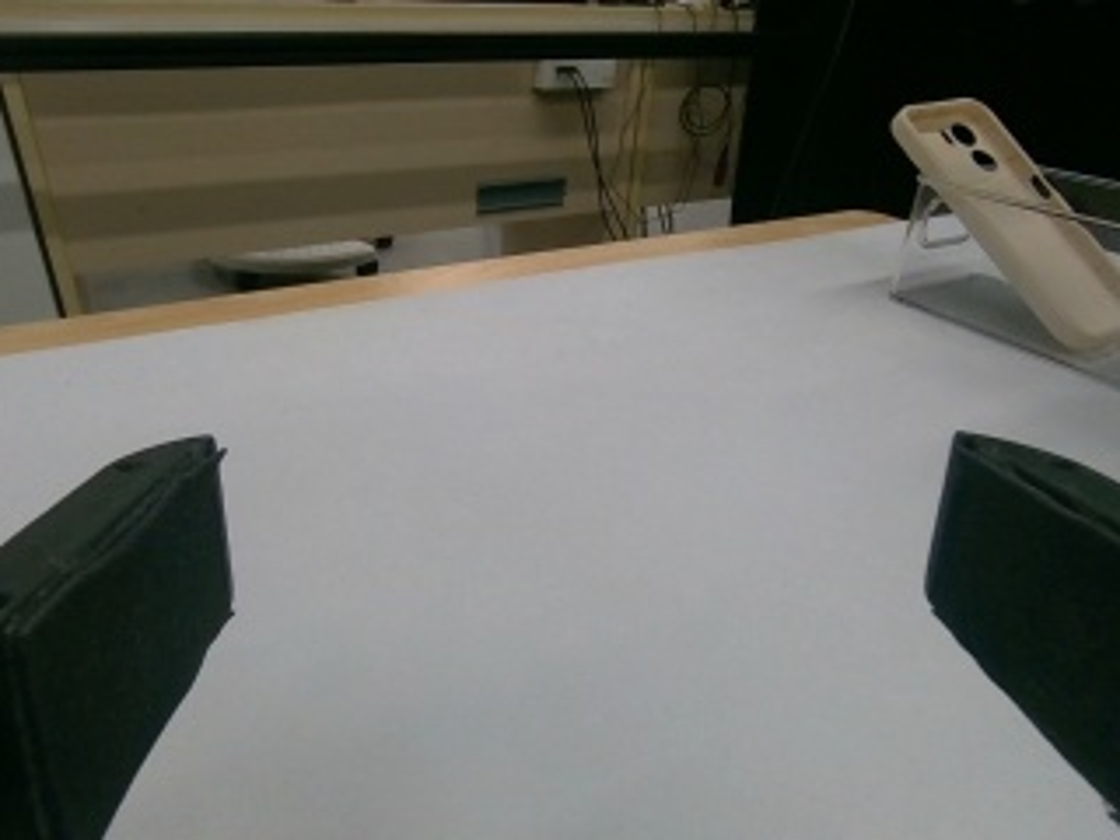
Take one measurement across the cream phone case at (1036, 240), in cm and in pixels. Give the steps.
True size ≈ 17.4 cm
Endpoints: (926, 104), (1118, 340)
Size in the image = sqrt((1118 - 926)^2 + (340 - 104)^2) = 304 px
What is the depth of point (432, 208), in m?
1.551
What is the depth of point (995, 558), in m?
0.085
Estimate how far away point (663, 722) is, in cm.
19.3
